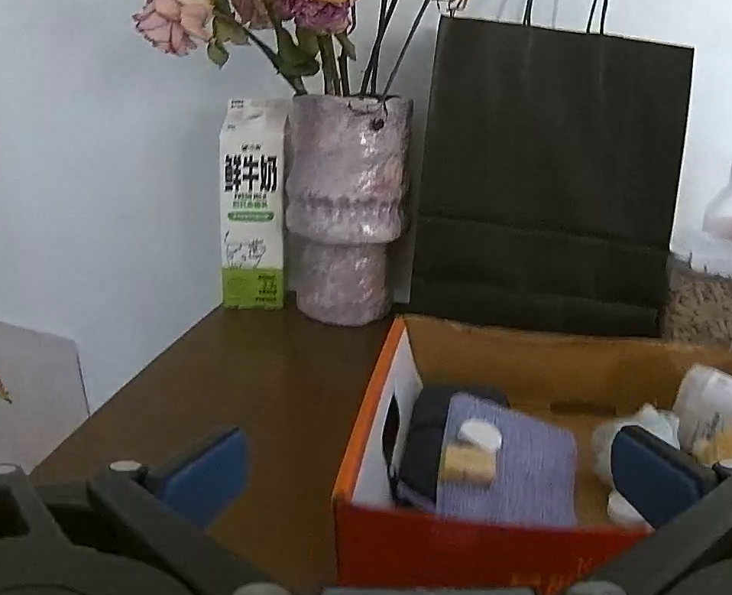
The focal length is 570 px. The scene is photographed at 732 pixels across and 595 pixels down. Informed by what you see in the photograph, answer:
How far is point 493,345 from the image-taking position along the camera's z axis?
0.453 meters

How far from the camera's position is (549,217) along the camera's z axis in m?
0.531

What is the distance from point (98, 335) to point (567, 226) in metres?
0.730

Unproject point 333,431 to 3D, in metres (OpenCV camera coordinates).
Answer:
(-0.026, 0.104, 0.435)

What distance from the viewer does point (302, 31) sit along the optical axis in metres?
0.505

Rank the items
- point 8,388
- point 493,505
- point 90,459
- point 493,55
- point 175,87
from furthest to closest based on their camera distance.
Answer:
point 8,388, point 175,87, point 493,55, point 90,459, point 493,505

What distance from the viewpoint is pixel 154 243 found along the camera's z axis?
0.774 metres

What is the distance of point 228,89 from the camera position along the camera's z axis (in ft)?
2.217

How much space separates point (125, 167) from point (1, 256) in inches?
13.89

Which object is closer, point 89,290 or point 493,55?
point 493,55

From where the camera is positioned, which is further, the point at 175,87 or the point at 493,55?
the point at 175,87

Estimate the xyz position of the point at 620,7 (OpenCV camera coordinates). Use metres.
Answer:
(0.277, -0.326, 0.531)

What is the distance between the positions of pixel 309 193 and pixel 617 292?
1.063ft

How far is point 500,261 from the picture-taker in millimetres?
554

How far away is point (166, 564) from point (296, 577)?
0.256m

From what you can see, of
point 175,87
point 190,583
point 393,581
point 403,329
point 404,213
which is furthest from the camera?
point 175,87

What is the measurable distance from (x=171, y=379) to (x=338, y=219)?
224mm

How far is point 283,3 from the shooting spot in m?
0.431

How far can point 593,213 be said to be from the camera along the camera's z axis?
51.6 cm

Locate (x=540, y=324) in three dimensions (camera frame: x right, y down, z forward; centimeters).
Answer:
(17.7, 2.8, 56.1)

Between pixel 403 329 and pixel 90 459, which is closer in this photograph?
pixel 90 459

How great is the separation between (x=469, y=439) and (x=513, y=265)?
25.3cm

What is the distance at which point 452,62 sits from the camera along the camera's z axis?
0.510m
